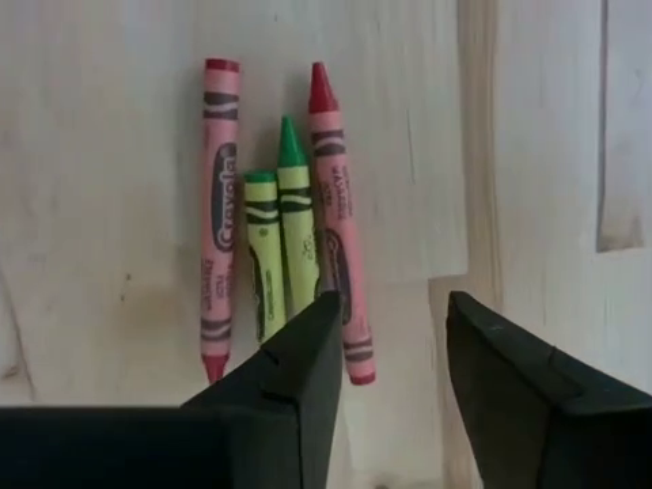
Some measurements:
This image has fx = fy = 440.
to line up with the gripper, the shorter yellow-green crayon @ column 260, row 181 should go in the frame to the right.
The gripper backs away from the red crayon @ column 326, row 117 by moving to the right.
